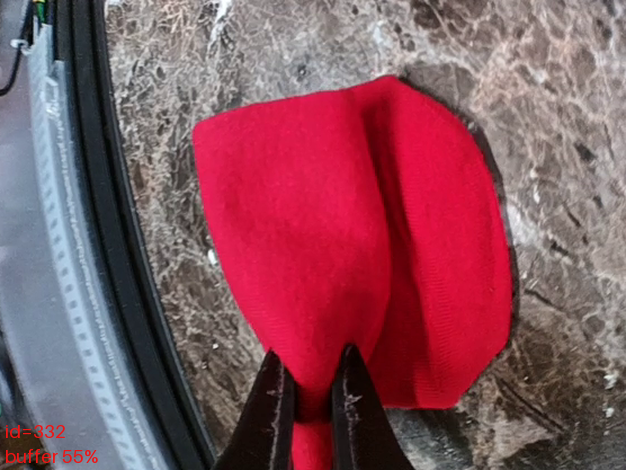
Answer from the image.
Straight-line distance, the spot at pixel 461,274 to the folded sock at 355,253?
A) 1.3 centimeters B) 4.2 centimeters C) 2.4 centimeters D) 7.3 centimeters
C)
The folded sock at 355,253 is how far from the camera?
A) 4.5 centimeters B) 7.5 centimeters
B)
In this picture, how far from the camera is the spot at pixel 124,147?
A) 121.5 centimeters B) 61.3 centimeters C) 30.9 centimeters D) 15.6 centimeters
D)
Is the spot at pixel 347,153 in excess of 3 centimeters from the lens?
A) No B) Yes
B)
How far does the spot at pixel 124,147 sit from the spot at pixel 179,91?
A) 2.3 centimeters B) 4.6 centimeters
B)
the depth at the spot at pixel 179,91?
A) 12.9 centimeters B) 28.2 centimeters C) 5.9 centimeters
A)
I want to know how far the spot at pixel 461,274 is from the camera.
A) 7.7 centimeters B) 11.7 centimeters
A)
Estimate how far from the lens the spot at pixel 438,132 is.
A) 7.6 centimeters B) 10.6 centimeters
A)
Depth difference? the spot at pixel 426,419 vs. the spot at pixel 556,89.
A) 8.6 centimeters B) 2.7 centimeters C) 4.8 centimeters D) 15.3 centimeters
B)
